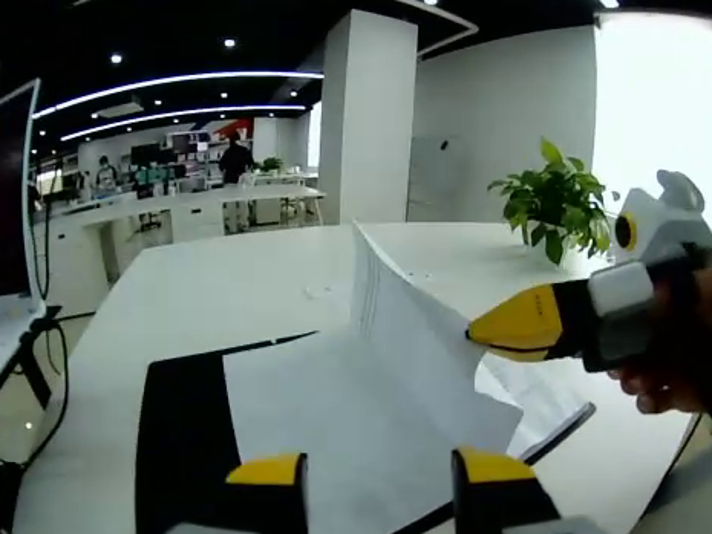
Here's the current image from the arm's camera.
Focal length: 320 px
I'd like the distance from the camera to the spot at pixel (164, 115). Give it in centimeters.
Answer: 530.7
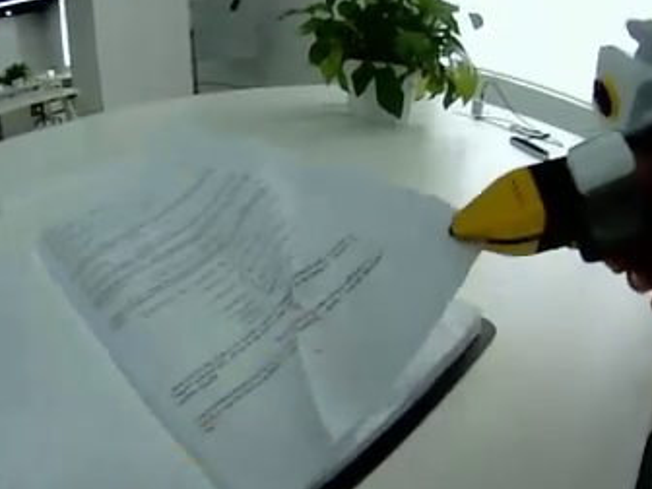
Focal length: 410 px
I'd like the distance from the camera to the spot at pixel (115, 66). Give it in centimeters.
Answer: 232.0
